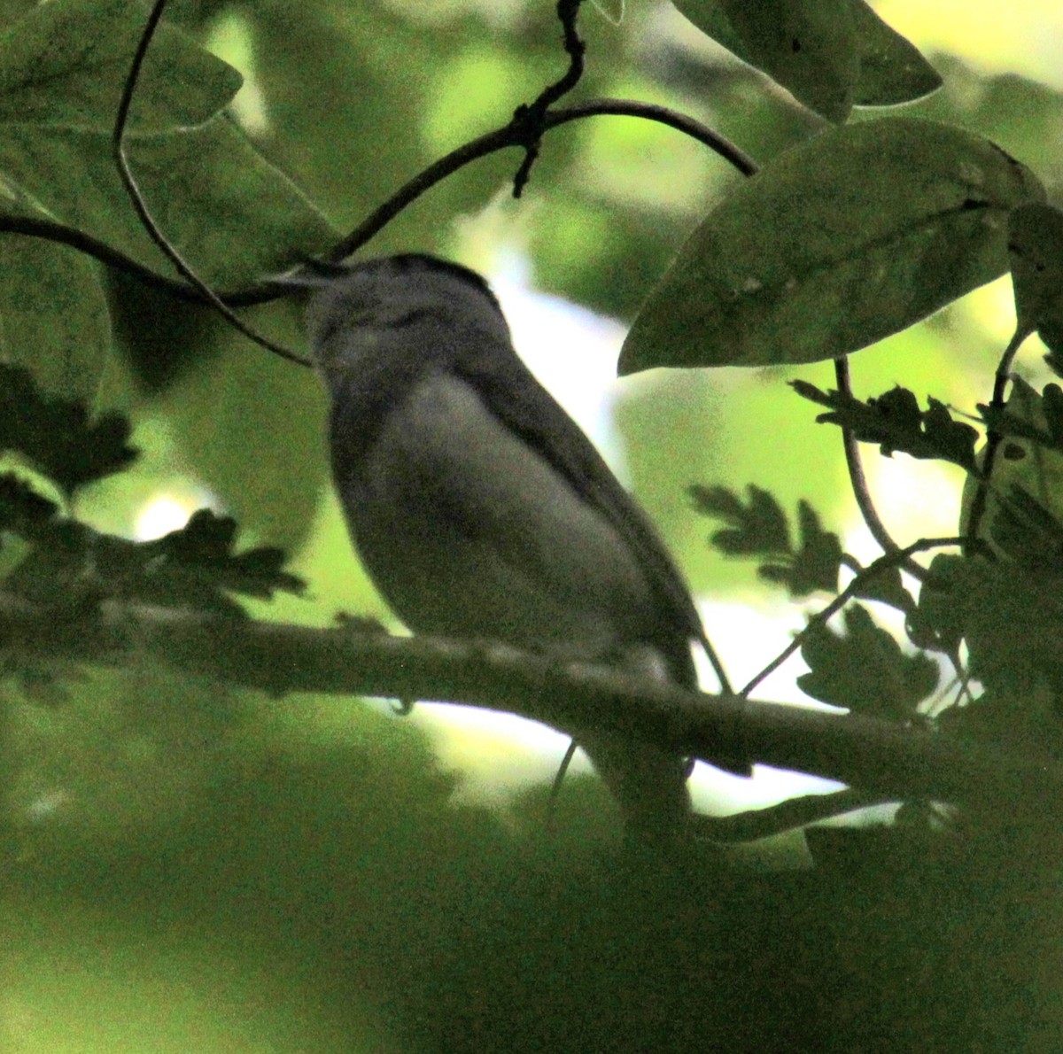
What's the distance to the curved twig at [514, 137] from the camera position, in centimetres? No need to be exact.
35 cm.

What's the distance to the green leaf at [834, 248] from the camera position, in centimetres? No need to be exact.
32 cm.

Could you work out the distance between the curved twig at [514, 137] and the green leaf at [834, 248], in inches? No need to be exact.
2 in.

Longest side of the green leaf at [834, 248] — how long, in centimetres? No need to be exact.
6 cm.

